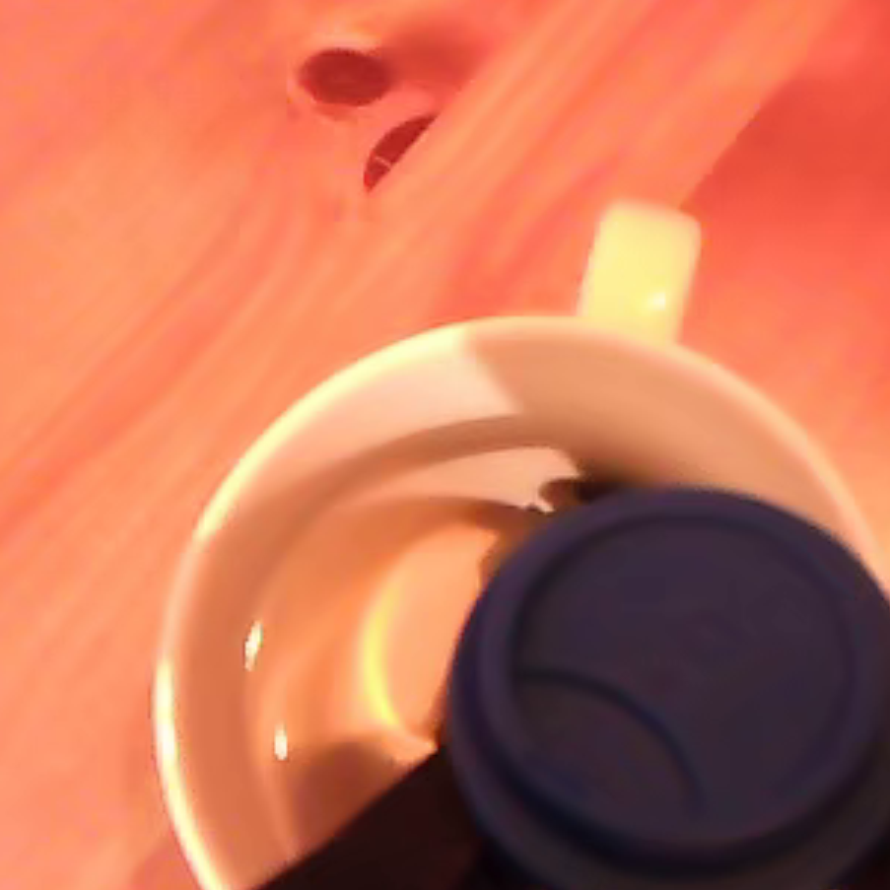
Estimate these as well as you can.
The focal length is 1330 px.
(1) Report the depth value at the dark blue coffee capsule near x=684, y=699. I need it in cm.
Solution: Approximately 9.9cm.
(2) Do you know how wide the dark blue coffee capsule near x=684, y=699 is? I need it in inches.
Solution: Probably around 1.4in.
